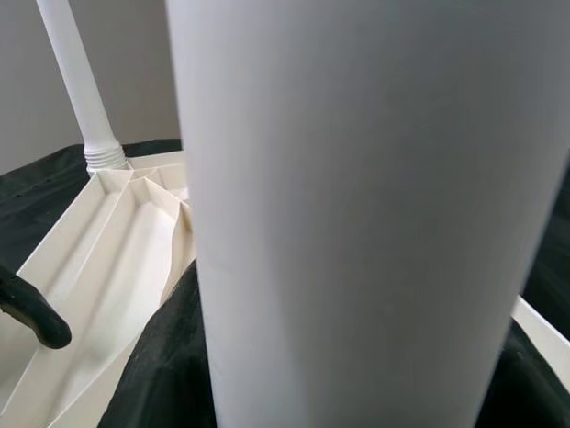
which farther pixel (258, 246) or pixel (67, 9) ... pixel (67, 9)
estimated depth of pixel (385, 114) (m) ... 0.043
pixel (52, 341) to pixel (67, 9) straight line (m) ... 0.327
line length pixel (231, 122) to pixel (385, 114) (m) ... 0.019
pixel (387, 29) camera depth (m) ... 0.040
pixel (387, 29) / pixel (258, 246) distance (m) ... 0.031
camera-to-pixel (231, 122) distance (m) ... 0.047
